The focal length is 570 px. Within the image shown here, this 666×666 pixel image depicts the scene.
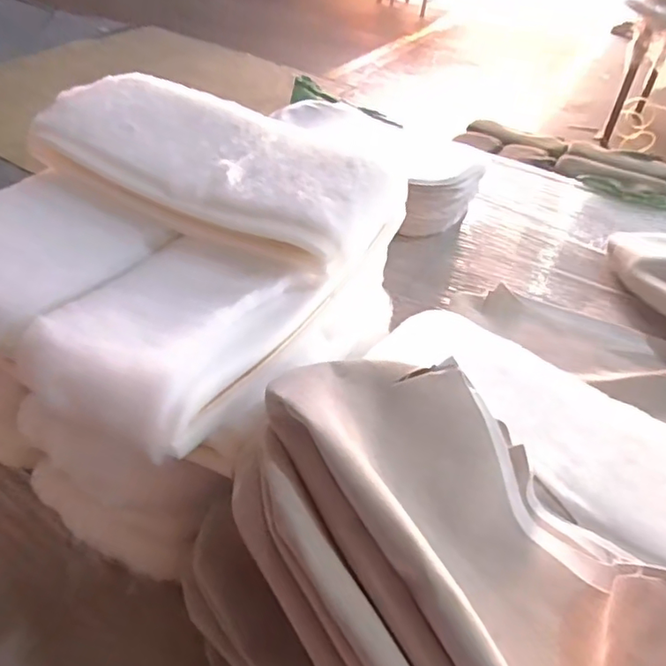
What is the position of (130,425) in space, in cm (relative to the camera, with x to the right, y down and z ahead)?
(-15.7, 7.2, 43.4)

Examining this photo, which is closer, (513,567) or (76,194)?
(513,567)

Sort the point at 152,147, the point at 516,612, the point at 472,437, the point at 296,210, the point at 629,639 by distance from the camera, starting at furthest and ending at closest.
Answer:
the point at 152,147 > the point at 296,210 > the point at 472,437 > the point at 516,612 > the point at 629,639

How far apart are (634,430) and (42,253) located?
69.5 centimetres

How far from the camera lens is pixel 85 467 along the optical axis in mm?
525

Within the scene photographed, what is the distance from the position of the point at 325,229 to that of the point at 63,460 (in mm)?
348

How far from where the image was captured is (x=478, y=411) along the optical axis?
550mm

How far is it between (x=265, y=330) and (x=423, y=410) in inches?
6.61

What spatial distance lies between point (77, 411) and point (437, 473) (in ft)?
1.039

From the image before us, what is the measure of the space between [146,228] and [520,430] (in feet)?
1.629

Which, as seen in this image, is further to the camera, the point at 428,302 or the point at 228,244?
the point at 428,302

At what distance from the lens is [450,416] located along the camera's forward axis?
54.3 centimetres

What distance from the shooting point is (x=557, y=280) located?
1.072 metres

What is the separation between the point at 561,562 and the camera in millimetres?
504

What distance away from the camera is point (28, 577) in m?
0.604

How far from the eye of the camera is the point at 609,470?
2.081 feet

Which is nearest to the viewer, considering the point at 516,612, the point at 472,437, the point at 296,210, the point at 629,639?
the point at 629,639

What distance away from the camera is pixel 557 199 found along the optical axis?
4.573 feet

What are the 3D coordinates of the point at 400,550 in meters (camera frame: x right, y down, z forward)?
(0.046, 0.147, 0.388)

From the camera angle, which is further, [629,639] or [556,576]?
[556,576]

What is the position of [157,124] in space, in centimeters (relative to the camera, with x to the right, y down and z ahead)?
(-22.3, -26.4, 71.2)

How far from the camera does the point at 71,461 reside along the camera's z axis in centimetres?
53.5

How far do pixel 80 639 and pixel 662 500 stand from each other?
61.2 cm
